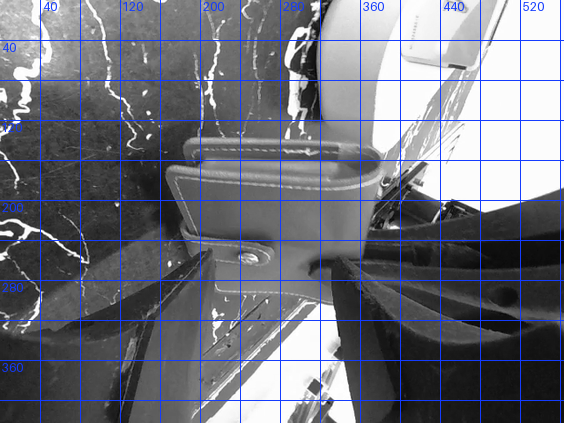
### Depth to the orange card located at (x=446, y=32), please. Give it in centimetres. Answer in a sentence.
The orange card located at (x=446, y=32) appears at a camera distance of 24.1 centimeters.

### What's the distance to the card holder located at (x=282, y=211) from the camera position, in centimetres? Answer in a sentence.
The card holder located at (x=282, y=211) is at a depth of 13.2 centimeters.

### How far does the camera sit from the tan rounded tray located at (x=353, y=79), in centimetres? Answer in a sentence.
Measured from the camera, the tan rounded tray located at (x=353, y=79) is 17.5 centimeters away.

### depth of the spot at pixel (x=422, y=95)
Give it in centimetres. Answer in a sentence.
The depth of the spot at pixel (x=422, y=95) is 24.9 centimeters.

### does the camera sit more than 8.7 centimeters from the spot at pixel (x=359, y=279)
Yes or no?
yes

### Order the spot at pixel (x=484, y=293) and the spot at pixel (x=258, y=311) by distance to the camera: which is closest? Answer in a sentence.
The spot at pixel (x=484, y=293) and the spot at pixel (x=258, y=311) differ in depth, and the closer of them is the spot at pixel (x=484, y=293).

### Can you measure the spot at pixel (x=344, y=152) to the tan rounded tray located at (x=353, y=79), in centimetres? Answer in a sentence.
The estimated distance from the tan rounded tray located at (x=353, y=79) to the spot at pixel (x=344, y=152) is 7.1 centimeters.

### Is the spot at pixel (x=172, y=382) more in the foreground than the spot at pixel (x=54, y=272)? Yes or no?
yes

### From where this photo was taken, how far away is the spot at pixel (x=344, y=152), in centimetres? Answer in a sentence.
The spot at pixel (x=344, y=152) appears at a camera distance of 12.2 centimeters.

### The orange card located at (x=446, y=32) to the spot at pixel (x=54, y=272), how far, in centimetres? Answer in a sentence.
The segment joining the orange card located at (x=446, y=32) and the spot at pixel (x=54, y=272) has a length of 27.6 centimeters.

